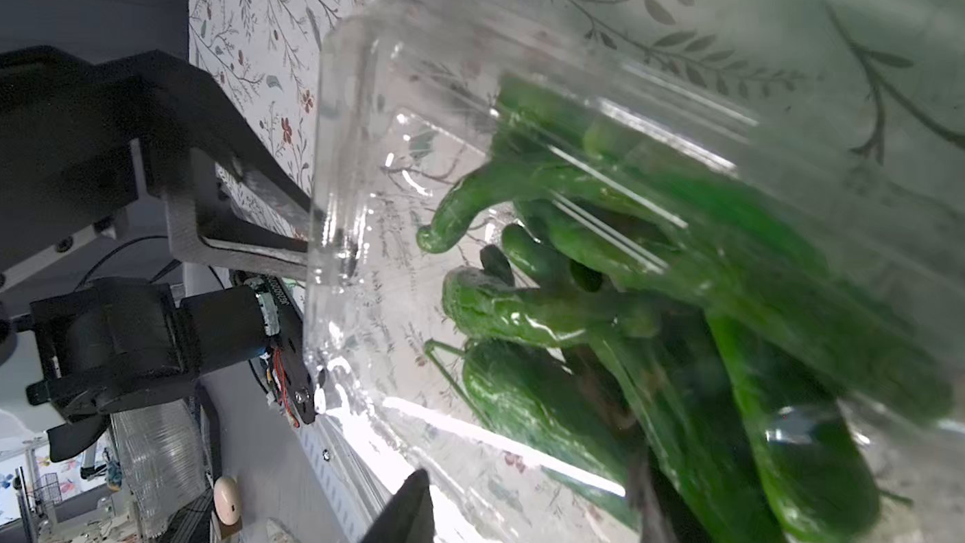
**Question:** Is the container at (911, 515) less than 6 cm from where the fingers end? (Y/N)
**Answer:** N

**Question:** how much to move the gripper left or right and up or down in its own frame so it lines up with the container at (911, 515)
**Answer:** right: 9.6 cm; down: 2.7 cm

